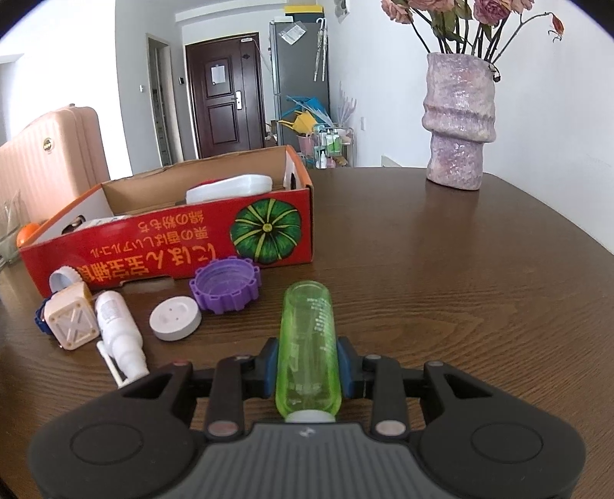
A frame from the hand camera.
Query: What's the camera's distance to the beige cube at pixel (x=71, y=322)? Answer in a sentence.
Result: The z-distance from the camera to the beige cube at pixel (x=71, y=322) is 0.166 meters.
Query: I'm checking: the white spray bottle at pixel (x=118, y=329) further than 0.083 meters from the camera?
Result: Yes.
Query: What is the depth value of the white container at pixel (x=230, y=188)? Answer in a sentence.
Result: The camera is separated from the white container at pixel (x=230, y=188) by 0.225 meters.
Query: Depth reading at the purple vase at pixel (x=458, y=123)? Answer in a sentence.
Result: The camera is separated from the purple vase at pixel (x=458, y=123) by 0.367 meters.
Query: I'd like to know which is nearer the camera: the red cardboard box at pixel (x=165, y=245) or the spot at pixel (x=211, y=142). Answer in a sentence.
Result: Measured from the camera, the closer of the red cardboard box at pixel (x=165, y=245) and the spot at pixel (x=211, y=142) is the red cardboard box at pixel (x=165, y=245).
